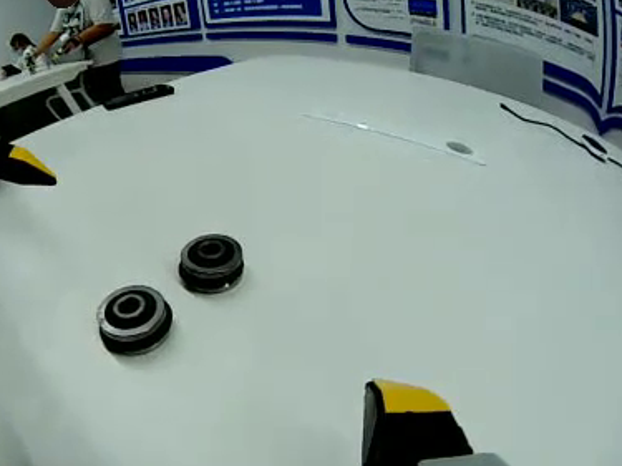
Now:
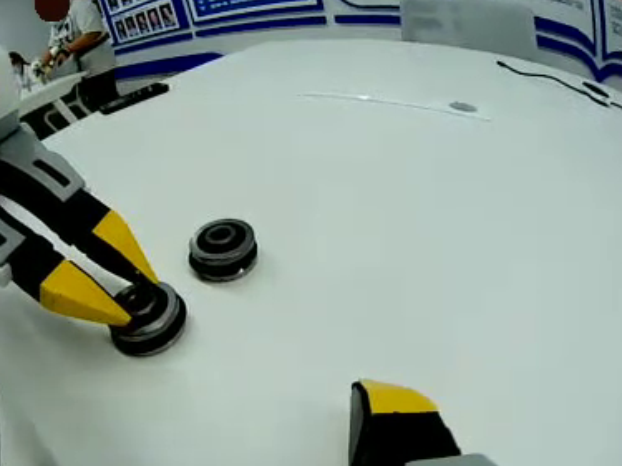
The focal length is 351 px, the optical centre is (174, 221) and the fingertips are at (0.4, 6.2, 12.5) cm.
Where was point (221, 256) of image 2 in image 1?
[209, 270]
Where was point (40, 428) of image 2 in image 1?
[25, 424]
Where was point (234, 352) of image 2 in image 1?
[215, 361]
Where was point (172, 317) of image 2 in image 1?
[159, 322]
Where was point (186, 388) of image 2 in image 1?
[172, 393]
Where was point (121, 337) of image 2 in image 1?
[109, 336]
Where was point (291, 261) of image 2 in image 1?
[275, 280]
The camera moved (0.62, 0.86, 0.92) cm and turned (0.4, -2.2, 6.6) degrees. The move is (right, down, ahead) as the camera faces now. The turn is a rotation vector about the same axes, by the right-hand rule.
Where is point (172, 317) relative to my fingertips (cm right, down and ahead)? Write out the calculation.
Same point in image 1: (159, 322)
Lens distortion: small
Corrected for the turn = (159, 322) rotated by (-0.4, 2.2, -6.6) degrees = (184, 325)
Shift in x = 184 - 172 = 12 px
Pixels from centre = 184 - 174 = 10 px
Depth = (focal length * move right - pixels from centre * move ahead) / shift = (351 * 0.62 - 10 * 0.92) / 12 = (217.62 - 9.2) / 12 = 208.42 / 12 = 17.4 cm
Right of the camera = (x - centre x) * depth / focal length = (172 - 174) * 17.4 / 351 = -0.1 cm
Down from the camera = (y - centre y) * depth / focal length = (317 - 221) * 17.4 / 351 = 4.8 cm
From the fingertips = (right, down, depth) - fingertips = (-0.1, 4.8, 17.4) - (0.4, 6.2, 12.5) = (-0.5, -1.4, 4.9) cm
Between the fingers? no
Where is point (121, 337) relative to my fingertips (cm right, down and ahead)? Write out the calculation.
Same point in image 1: (109, 336)
Lens distortion: small
Corrected for the turn = (109, 336) rotated by (-0.4, 2.2, -6.6) degrees = (136, 344)
Shift in x = 136 - 121 = 15 px
Pixels from centre = 136 - 174 = -38 px
Depth = (focal length * move right - pixels from centre * move ahead) / shift = (351 * 0.62 - (-38) * 0.92) / 15 = (217.62 - (-34.96)) / 15 = 252.58 / 15 = 16.8 cm
Right of the camera: about -2.6 cm
Down from the camera: about 5.8 cm
From the fingertips = (right, down, depth) - fingertips = (-2.6, 5.8, 16.8) - (0.4, 6.2, 12.5) = (-3.0, -0.4, 4.3) cm
Between the fingers? no
